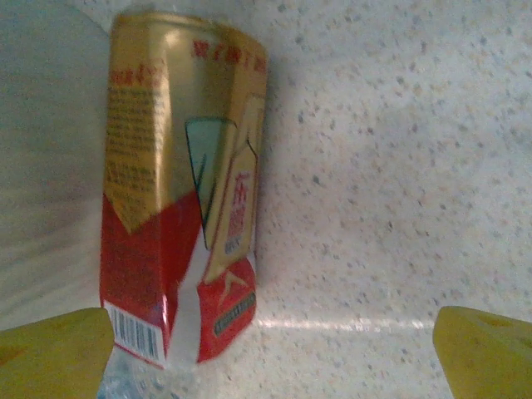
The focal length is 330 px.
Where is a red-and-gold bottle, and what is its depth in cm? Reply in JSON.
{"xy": [179, 191], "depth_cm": 11.7}
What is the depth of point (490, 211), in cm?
14.1
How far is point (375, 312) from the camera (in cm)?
16.8
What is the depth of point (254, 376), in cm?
20.2
